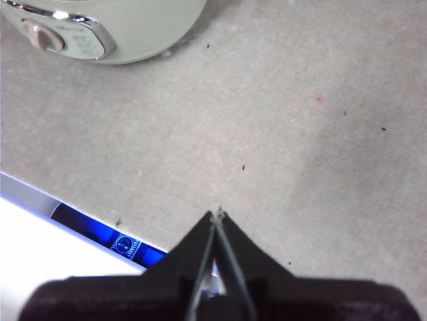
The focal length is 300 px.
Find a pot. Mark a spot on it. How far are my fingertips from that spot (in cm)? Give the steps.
Where the fingertips would meet: pixel (218, 217), depth ≈ 13.4 cm
Pot: pixel (134, 27), depth ≈ 30.9 cm
Forward = object depth - fingertip depth = 30.9 - 13.4 = 17.5 cm
Right of the fingertips ≈ -8.6 cm
Down from the fingertips ≈ -16.0 cm
Distance = sqrt(forward^2 + right^2 + down^2) = sqrt(17.5^2 + (-8.6)^2 + (-16.0)^2) = 25.2 cm
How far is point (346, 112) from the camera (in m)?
0.39
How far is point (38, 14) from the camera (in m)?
0.28
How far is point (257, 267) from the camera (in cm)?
8.4
